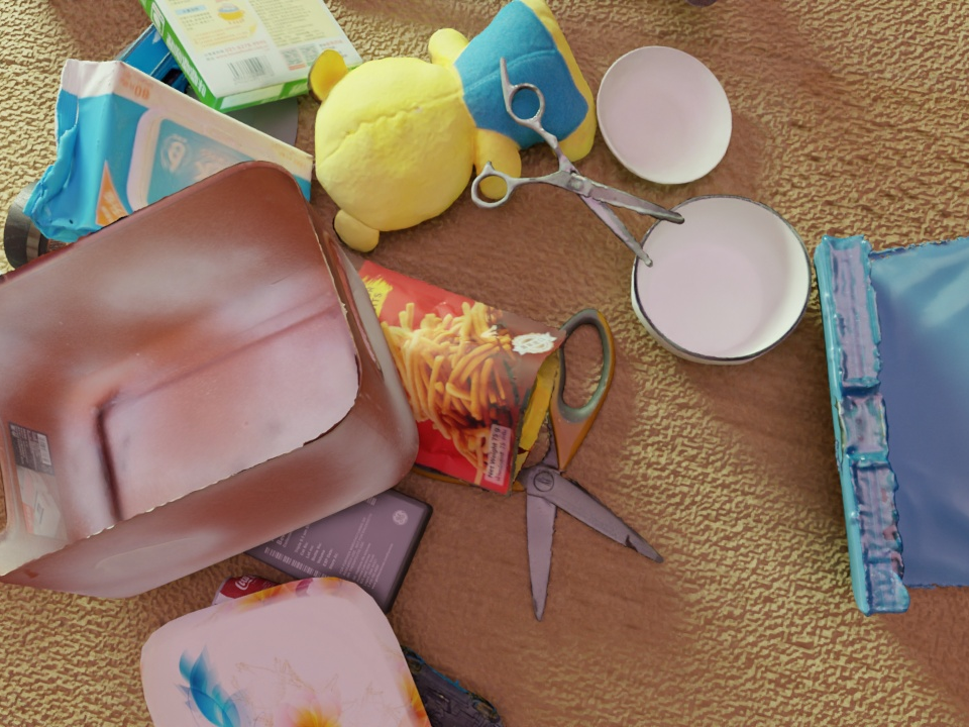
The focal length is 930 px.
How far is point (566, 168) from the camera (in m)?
0.611
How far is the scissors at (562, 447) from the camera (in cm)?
65.8
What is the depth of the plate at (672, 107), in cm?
67.6
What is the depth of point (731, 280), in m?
0.605
